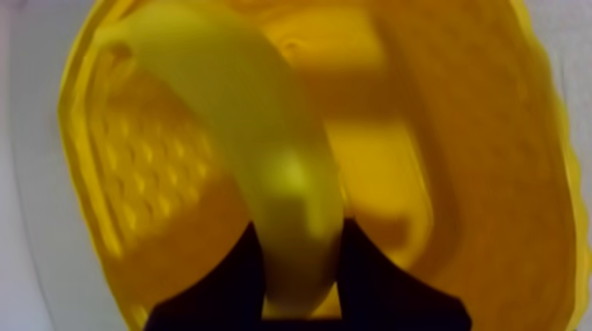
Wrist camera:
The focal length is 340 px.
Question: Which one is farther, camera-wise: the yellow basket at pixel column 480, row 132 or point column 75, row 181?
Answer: point column 75, row 181

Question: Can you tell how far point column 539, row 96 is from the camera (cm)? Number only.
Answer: 18.4

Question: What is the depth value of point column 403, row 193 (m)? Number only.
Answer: 0.204

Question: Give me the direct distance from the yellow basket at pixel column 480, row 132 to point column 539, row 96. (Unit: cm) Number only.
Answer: 5.4

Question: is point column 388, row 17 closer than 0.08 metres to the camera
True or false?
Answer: false

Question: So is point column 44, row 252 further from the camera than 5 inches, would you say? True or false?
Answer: true

